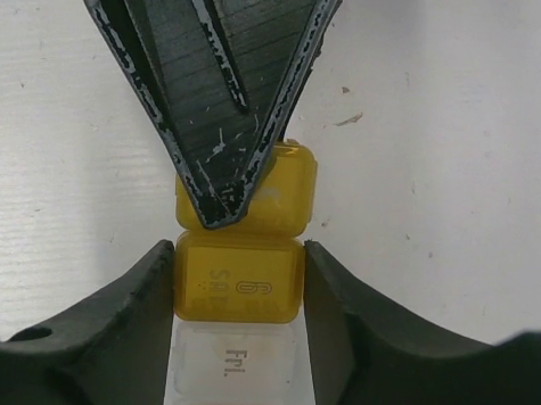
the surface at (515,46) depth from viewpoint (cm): 25.9
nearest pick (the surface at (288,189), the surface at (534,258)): surface at (288,189)
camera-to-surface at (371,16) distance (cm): 24.1
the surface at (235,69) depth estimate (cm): 11.0
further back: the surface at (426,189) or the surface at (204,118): surface at (426,189)
